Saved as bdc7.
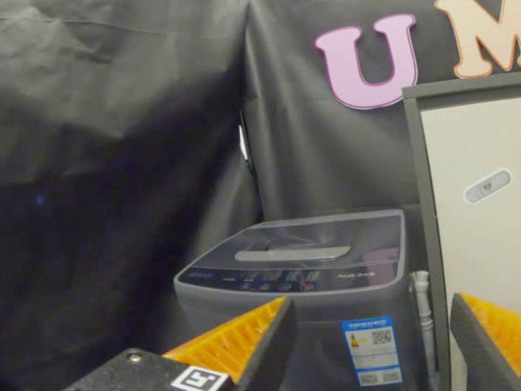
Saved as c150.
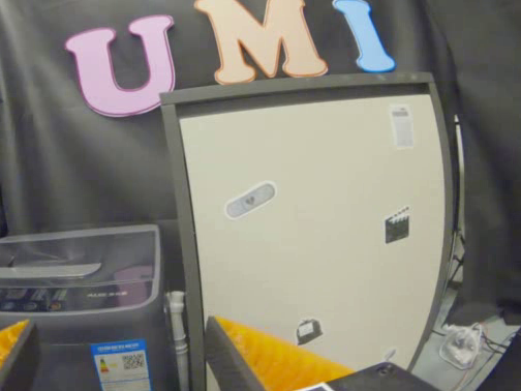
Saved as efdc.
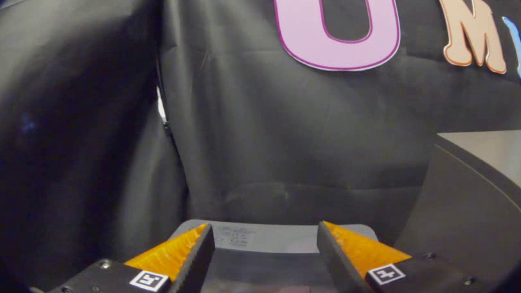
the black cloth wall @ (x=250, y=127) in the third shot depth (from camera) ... 472 millimeters
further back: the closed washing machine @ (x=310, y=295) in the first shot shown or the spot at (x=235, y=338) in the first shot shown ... the closed washing machine @ (x=310, y=295) in the first shot shown
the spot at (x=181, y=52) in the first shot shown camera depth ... 742 millimeters
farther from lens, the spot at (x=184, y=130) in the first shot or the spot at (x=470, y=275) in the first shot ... the spot at (x=184, y=130) in the first shot
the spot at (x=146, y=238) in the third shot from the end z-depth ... 687 millimeters
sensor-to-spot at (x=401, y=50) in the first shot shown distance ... 717 millimeters
